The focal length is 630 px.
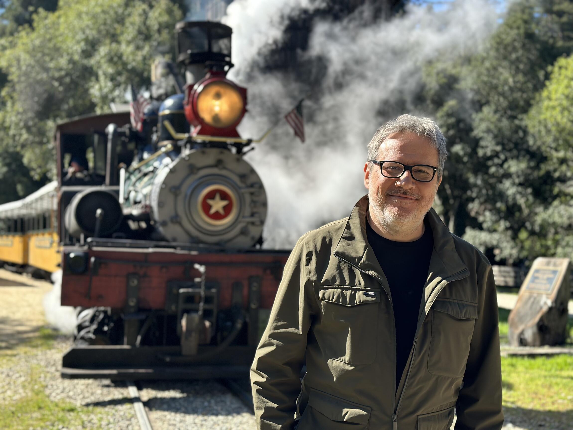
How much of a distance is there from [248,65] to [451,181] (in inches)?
304

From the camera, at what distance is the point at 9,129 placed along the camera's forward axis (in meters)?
25.7

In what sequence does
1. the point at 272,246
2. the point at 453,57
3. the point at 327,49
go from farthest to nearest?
1. the point at 453,57
2. the point at 327,49
3. the point at 272,246

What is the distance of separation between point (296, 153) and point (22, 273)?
491 inches

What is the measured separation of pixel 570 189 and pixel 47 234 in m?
12.1

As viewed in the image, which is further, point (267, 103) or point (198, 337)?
point (267, 103)

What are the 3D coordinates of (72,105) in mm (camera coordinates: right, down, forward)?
(-7538, -3859, 22266)

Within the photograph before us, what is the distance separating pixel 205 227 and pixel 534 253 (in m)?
12.4

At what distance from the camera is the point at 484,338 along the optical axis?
1.95 m

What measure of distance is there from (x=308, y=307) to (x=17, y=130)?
23890 mm

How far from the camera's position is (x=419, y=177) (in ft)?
6.08

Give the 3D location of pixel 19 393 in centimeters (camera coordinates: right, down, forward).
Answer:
(-221, 148, 525)

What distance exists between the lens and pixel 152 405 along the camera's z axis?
16.2 feet

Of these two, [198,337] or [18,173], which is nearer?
[198,337]

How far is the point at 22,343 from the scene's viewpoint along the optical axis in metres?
7.64

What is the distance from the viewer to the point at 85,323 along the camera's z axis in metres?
6.01

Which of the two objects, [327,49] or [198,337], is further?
[327,49]

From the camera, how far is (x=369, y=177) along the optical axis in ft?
6.38

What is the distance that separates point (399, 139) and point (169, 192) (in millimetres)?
3948

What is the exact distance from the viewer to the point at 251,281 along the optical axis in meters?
5.52

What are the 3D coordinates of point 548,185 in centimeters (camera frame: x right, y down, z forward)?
(655, -73, 1580)

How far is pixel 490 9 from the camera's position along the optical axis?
56.3 ft

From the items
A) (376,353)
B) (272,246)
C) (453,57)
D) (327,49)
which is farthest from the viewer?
(453,57)
